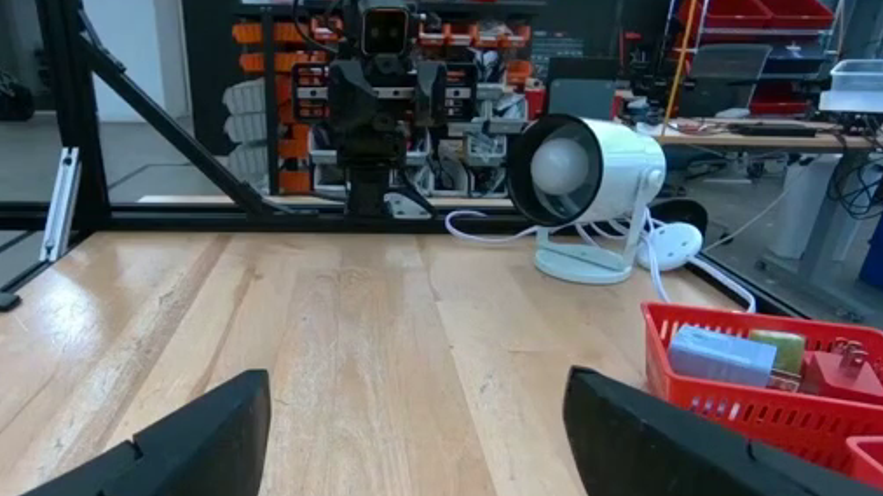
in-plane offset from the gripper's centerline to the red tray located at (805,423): 0.23 m right / 0.12 m down
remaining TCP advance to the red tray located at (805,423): 0.17 m
